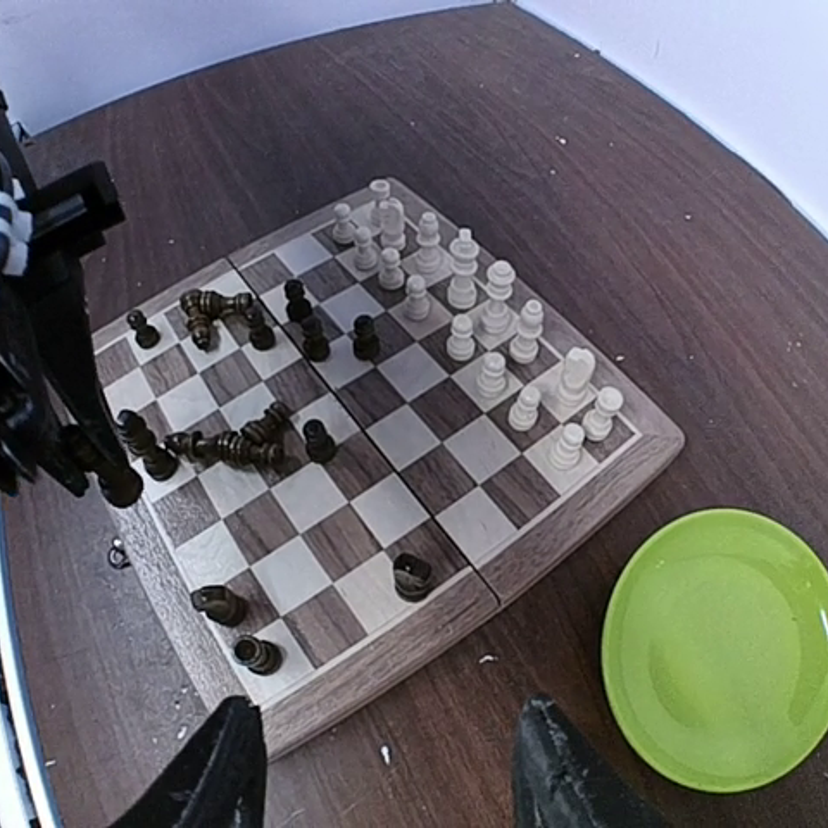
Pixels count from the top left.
State whether the board near column 430, row 478 appears left or right of the gripper. Right
With 40 cm more along my pointing direction, would I still be short of the small dark brown pawn near column 147, row 335? Answer yes or no. No
Looking at the image, how far left or right of the fingertips is the small dark brown pawn near column 147, row 335? 14.7 cm to the left
Should you shift left or right to be lined up with the round green plate near column 725, row 647? Right
